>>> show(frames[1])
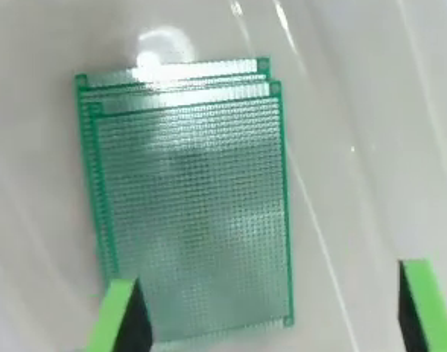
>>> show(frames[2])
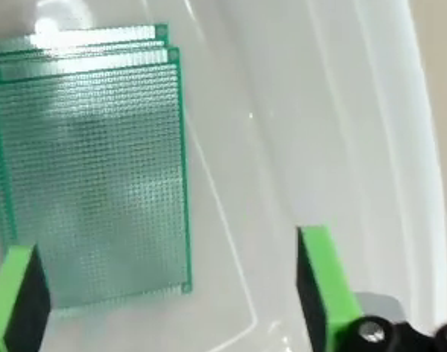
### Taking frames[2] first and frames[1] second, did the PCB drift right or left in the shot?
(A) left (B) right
(B) right

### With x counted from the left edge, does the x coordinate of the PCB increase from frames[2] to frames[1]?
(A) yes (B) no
(A) yes

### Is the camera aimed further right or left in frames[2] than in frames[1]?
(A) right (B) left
(A) right

